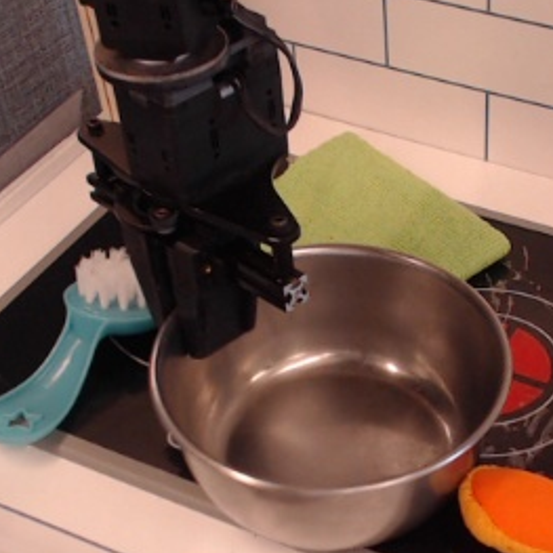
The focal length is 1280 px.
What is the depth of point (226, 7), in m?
0.376
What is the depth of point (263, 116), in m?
0.413
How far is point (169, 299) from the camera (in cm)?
44.9
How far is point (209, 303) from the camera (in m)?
0.422
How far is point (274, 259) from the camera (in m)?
0.399
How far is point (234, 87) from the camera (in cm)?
39.8
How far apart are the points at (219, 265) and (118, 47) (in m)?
0.076
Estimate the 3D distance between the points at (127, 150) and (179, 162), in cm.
2.6
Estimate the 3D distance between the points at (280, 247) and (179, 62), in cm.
6.2
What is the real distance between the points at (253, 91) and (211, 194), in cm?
3.5
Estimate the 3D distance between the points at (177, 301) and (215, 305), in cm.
2.2
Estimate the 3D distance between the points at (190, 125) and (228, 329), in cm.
8.3
